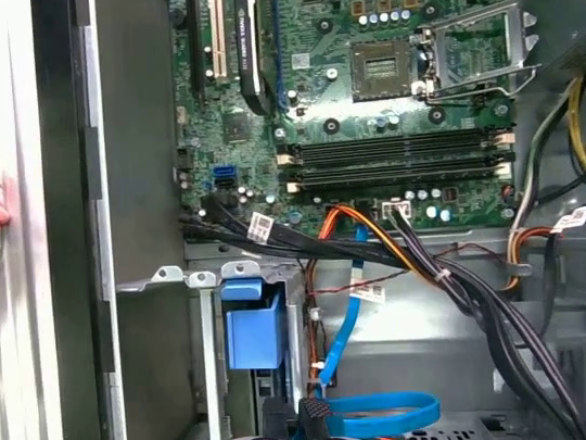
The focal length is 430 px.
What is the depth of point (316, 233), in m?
0.322
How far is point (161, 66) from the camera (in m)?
0.308
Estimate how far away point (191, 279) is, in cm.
19.3
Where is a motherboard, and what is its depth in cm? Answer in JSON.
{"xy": [322, 95], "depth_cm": 32.1}
